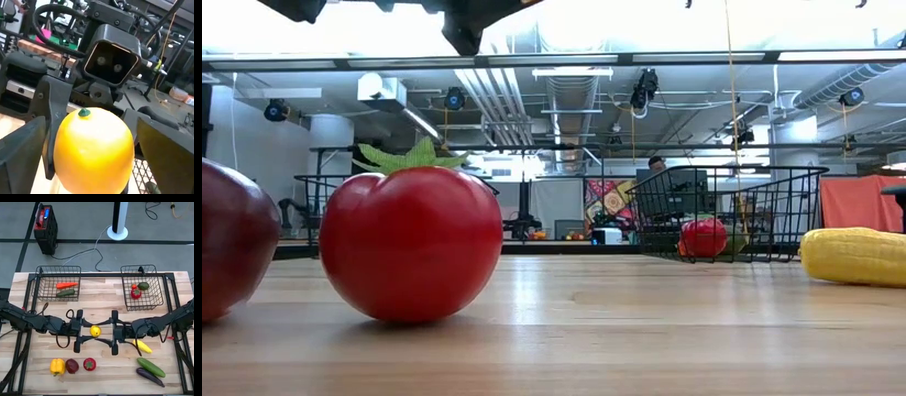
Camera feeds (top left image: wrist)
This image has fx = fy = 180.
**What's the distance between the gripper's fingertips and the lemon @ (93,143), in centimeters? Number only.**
1.8

